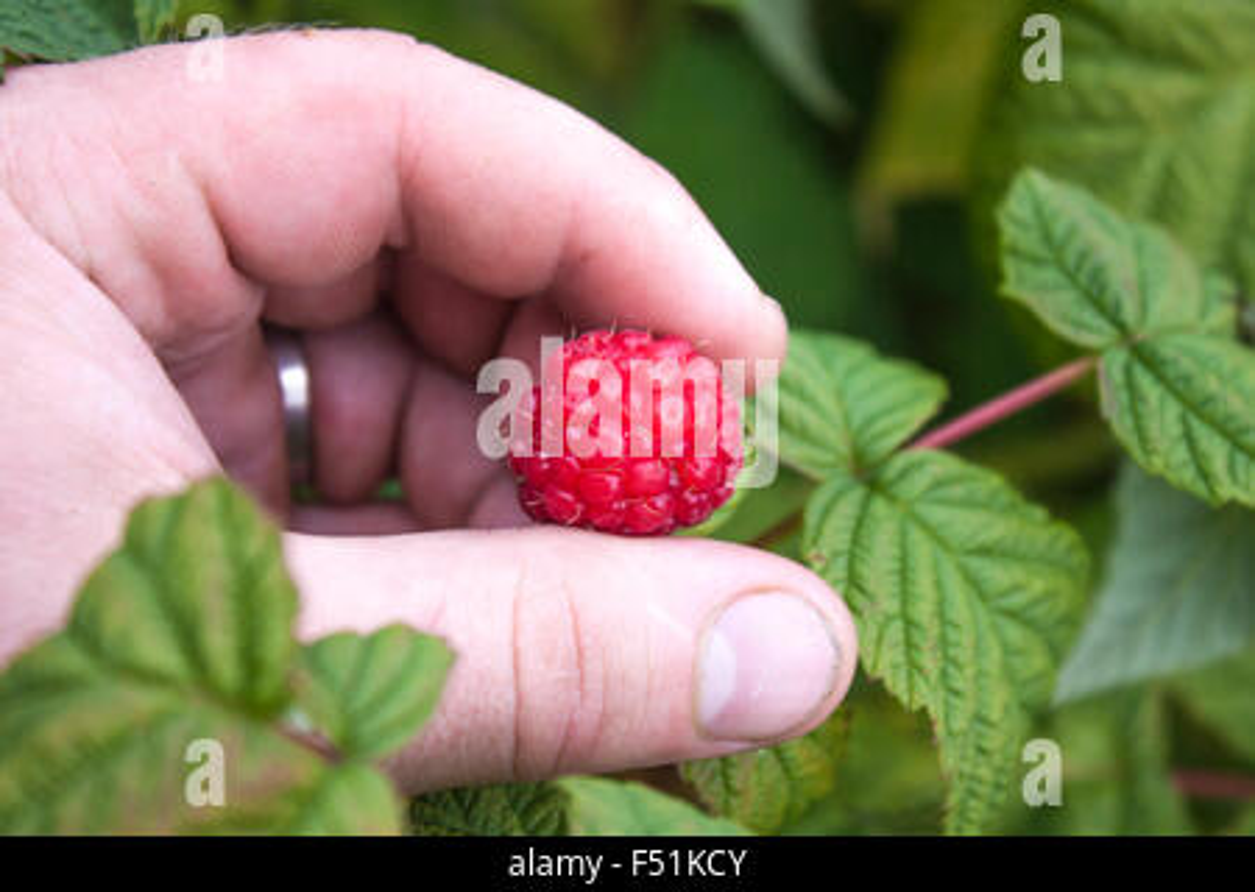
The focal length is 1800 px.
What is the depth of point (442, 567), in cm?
15.2
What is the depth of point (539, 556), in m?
0.16
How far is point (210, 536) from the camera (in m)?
0.12
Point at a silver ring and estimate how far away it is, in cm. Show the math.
Position in the image: (294, 400)
Opposite edges: (283, 330), (305, 480)
Size in the image = sqrt((305 - 283)^2 + (480 - 330)^2) = 152 px
Actual size ≈ 1.8 cm
Depth = focal length * actual size / size in the image = 1800 * 1.8 / 152 = 21.3 cm
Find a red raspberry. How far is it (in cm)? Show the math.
Position in the image: (634, 450)
Opposite edges: (511, 458), (737, 416)
Size in the image = sqrt((737 - 511)^2 + (458 - 416)^2) = 230 px
Actual size ≈ 2.1 cm
Depth = focal length * actual size / size in the image = 1800 * 2.1 / 230 = 16.4 cm
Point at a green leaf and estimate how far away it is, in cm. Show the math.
Position in the image: (952, 606)
Opposite edges: (896, 455), (1010, 787)
Size in the image = sqrt((1010 - 896)^2 + (787 - 455)^2) = 351 px
Actual size ≈ 3.5 cm
Depth = focal length * actual size / size in the image = 1800 * 3.5 / 351 = 17.9 cm
